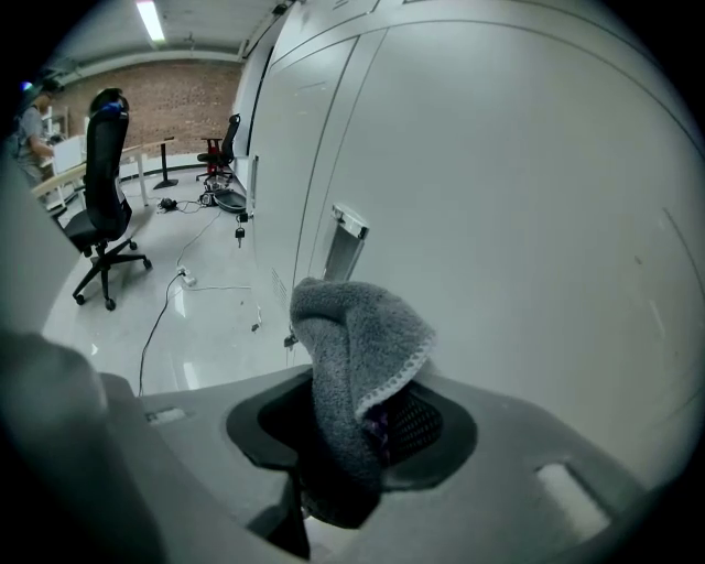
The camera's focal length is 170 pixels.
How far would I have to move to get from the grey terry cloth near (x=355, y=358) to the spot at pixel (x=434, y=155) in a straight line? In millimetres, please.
Taking depth into account, the grey terry cloth near (x=355, y=358) and the spot at pixel (x=434, y=155) are 107 millimetres apart.
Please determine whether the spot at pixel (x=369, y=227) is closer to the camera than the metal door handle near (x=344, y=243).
Yes
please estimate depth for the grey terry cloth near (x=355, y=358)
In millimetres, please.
Looking through the camera, the grey terry cloth near (x=355, y=358) is about 78 millimetres away.
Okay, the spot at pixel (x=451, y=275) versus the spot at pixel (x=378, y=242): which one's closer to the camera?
Measured from the camera, the closer of the spot at pixel (x=451, y=275) and the spot at pixel (x=378, y=242) is the spot at pixel (x=451, y=275).
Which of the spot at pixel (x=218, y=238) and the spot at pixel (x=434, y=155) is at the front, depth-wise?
Weighing the spot at pixel (x=218, y=238) against the spot at pixel (x=434, y=155) for camera distance, the nearer is the spot at pixel (x=434, y=155).
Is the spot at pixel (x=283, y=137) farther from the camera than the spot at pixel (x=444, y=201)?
Yes
